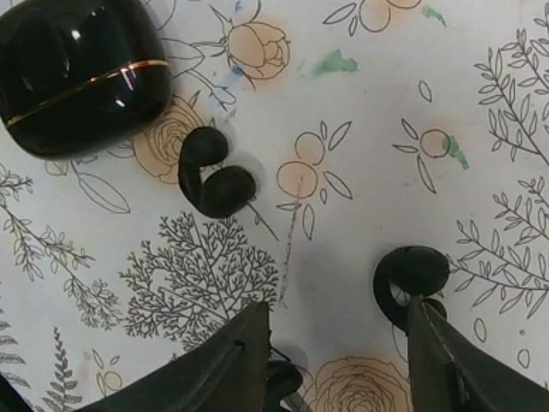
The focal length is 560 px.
Given the point at 476,356 and the point at 84,24, the farther one from the lens is the point at 84,24.
Looking through the camera, the point at 360,411 is about 7 in away.
The distance from the camera to the point at 412,251 is 6 in.
The point at 160,53 sits 6 in from the camera.
Between the point at 160,53 and the point at 487,380, the distance is 5 in.
Seen from the camera, the point at 142,43 lies at a depth of 6 in.
